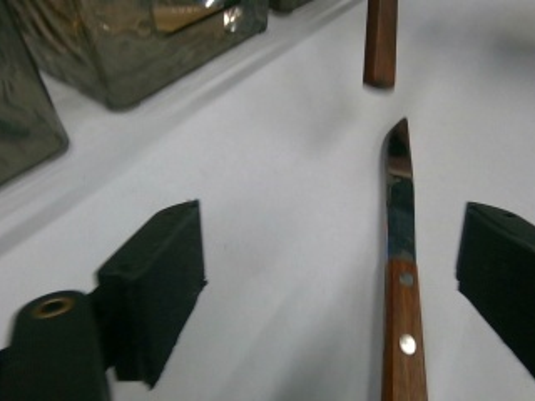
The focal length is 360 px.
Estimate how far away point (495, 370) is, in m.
0.139
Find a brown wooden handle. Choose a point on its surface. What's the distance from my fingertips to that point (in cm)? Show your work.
Where the fingertips would meet: at (330, 224), depth ≈ 11.4 cm
Brown wooden handle: at (403, 350), depth ≈ 13.0 cm
Ahead = object depth - fingertip depth = 13.0 - 11.4 = 1.6 cm
Right of the fingertips ≈ 2.8 cm
Down from the fingertips ≈ 4.6 cm
Straight-line distance = √(ahead² + right² + down²) = √(1.6² + 2.8² + 4.6²) = 5.6 cm
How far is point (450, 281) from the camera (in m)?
0.163
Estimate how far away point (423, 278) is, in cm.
16.2
